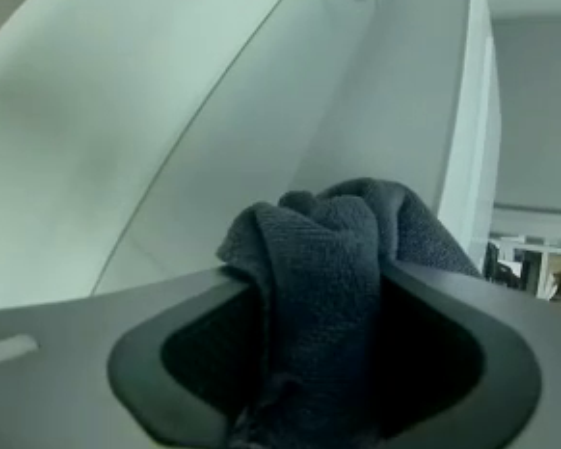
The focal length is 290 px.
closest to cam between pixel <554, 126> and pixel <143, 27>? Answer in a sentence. Pixel <143, 27> is closer to the camera.
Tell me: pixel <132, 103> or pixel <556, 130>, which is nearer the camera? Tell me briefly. Pixel <132, 103>, it seems.
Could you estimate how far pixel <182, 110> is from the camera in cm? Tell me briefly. About 27.9cm.
